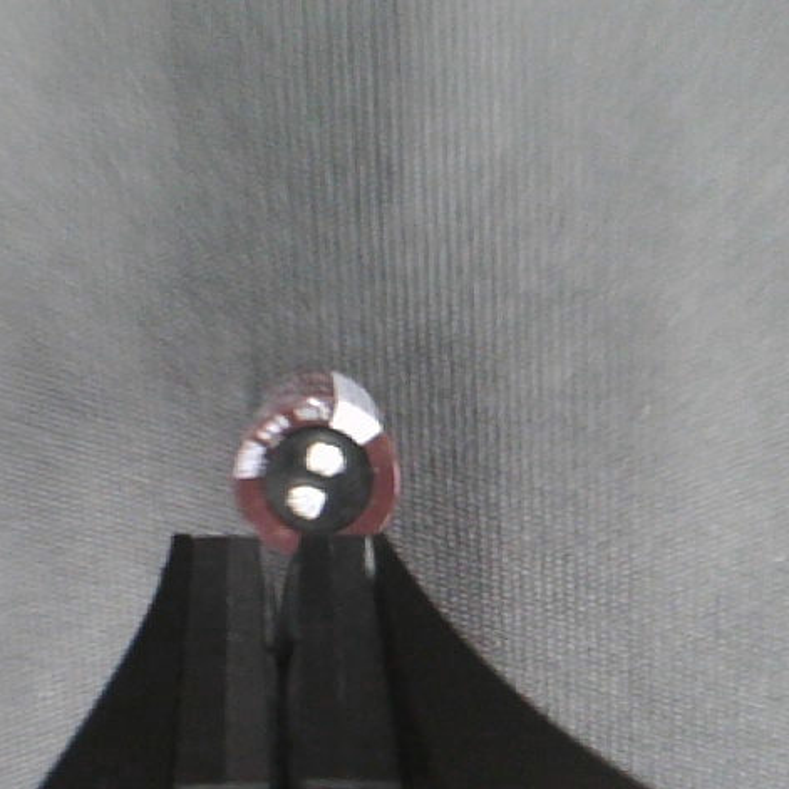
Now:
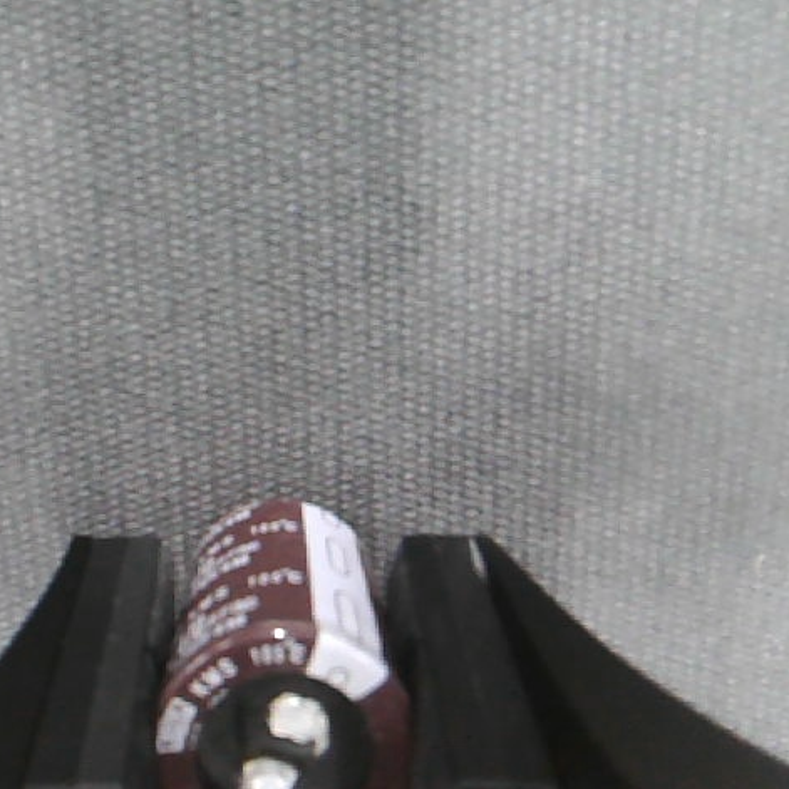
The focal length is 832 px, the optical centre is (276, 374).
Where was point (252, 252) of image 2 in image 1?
[280, 197]
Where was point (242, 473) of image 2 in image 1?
[273, 351]
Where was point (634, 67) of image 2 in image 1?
[529, 69]
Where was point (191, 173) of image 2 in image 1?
[239, 145]
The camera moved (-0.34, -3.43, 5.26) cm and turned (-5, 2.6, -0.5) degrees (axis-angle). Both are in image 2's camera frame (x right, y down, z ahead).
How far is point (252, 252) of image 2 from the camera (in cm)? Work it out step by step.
Same point in image 1: (280, 197)
Lens distortion: small
Corrected for the turn = (280, 197) rotated by (5, -2.6, 0.5) degrees = (244, 119)
Parallax in y = 119 - 252 = -133 px
Pixels from centre = 119 - 374 = -255 px
Depth = (focal length * move down - pixels from centre * move ahead) / parallax = (832 * (-3.43) - (-255) * 5.26) / (-133) = (-2853.76 - (-1341.3)) / (-133) = -1512.46 / (-133) = 11.4 cm
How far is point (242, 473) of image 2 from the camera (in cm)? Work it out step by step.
Same point in image 1: (273, 351)
Lens distortion: small
Corrected for the turn = (273, 351) rotated by (5, -2.6, 0.5) degrees = (236, 278)
Parallax in y = 278 - 473 = -195 px
Pixels from centre = 278 - 374 = -96 px
Depth = (focal length * move down - pixels from centre * move ahead) / parallax = (832 * (-3.43) - (-96) * 5.26) / (-195) = (-2853.76 - (-504.96)) / (-195) = -2348.8 / (-195) = 12.0 cm
